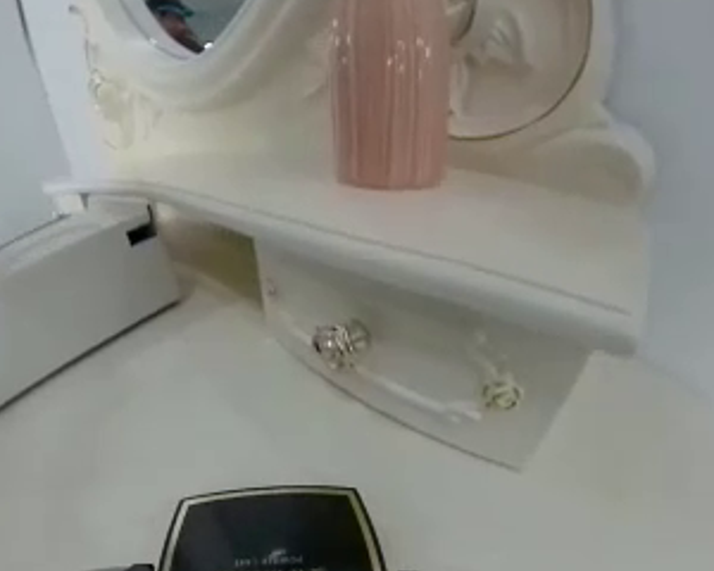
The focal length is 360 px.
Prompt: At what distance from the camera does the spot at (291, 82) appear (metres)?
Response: 0.277 metres

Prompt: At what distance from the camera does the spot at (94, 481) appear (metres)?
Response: 0.125 metres

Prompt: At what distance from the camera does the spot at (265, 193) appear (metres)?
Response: 0.197 metres

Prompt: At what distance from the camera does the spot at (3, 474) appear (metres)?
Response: 0.119 metres

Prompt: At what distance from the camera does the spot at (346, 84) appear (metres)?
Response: 0.167 metres

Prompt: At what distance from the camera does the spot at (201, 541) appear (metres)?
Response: 0.076 metres

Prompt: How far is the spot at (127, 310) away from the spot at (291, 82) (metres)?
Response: 0.215 metres

